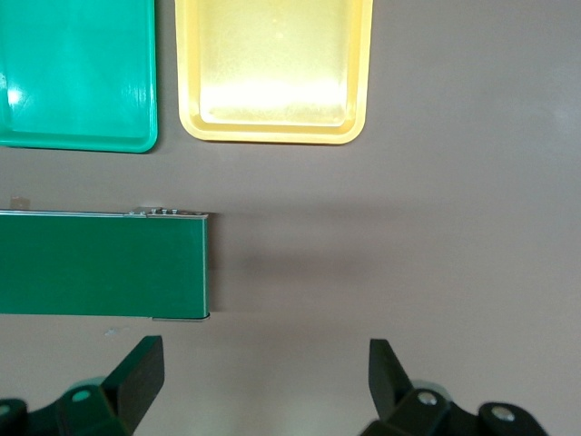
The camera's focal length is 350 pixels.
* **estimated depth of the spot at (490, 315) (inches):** 23.6
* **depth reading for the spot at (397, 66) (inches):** 20.2
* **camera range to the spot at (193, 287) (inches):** 20.1
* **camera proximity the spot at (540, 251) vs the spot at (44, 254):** spot at (44, 254)
